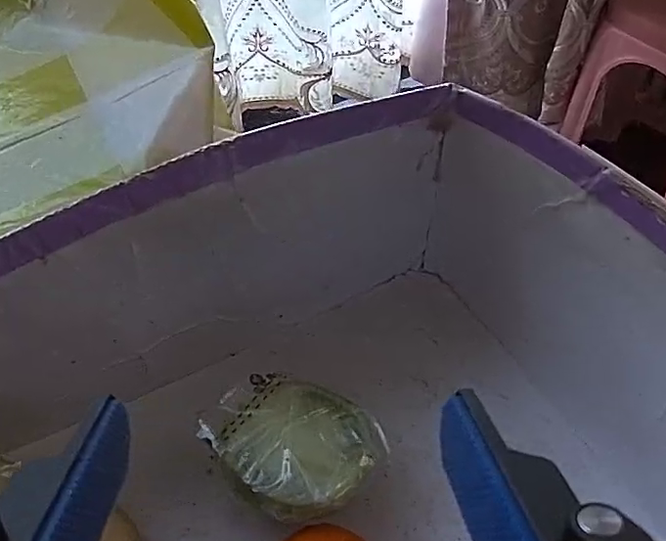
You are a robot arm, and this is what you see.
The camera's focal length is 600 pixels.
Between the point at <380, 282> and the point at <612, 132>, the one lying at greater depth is the point at <612, 132>.
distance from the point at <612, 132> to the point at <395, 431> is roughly 117.6 cm
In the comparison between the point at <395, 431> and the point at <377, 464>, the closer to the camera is the point at <377, 464>.
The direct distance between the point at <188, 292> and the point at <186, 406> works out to 5.9 cm.
